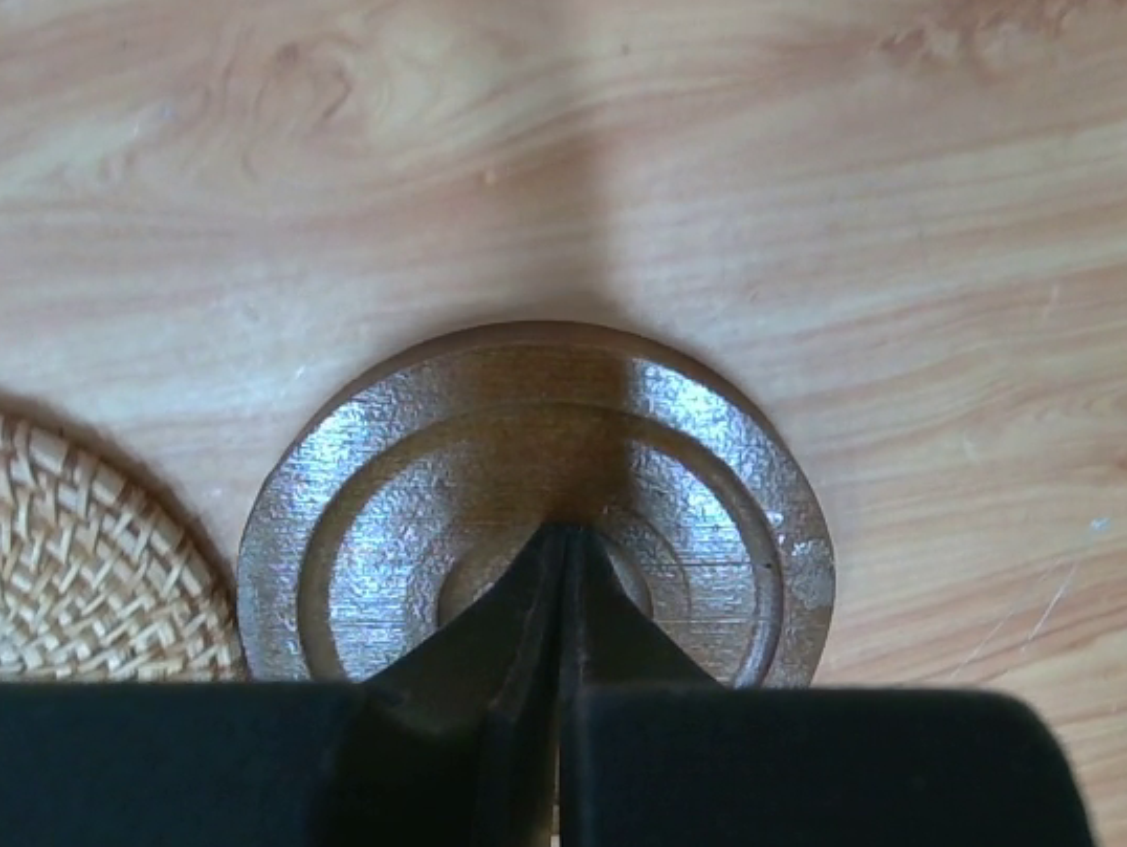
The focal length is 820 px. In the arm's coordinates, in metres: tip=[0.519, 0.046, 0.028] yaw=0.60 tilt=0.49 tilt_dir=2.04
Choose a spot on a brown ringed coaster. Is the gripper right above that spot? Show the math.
Brown ringed coaster: pixel (497, 430)
Spot straight below the gripper: (565, 531)
Error right in the image: about -0.012 m
Error up in the image: about 0.024 m
Image right, in the arm's axes = (cos(yaw), sin(yaw)) = (cos(0.60), sin(0.60)) = (0.825, 0.565)
Image up, in the arm's axes = (-sin(yaw), cos(yaw)) = (-0.565, 0.825)
Move = error right * image right + error up * image up = -0.012 * (0.825, 0.565) + 0.024 * (-0.565, 0.825) = (-0.023, 0.013) m
New position = tip + move = (0.519, 0.046) + (-0.023, 0.013) = (0.496, 0.059) m
Distance to move = sqrt((-0.023)^2 + 0.013^2) = 0.026 m
Lined up (within 0.02 m)? 0.026 >= 0.02, so no
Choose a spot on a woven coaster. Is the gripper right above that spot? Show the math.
Woven coaster: pixel (70, 577)
Spot straight below the gripper: (565, 531)
Error right in the image: about -0.091 m
Error up in the image: about -0.004 m
Image right, in the arm's axes = (cos(yaw), sin(yaw)) = (cos(0.60), sin(0.60)) = (0.825, 0.565)
Image up, in the arm's axes = (-sin(yaw), cos(yaw)) = (-0.565, 0.825)
Move = error right * image right + error up * image up = -0.091 * (0.825, 0.565) + (-0.004) * (-0.565, 0.825) = (-0.073, -0.055) m
New position = tip + move = (0.519, 0.046) + (-0.073, -0.055) = (0.446, -0.009) m
Distance to move = sqrt((-0.073)^2 + (-0.055)^2) = 0.091 m
Lined up (within 0.02 m)? 0.091 >= 0.02, so no
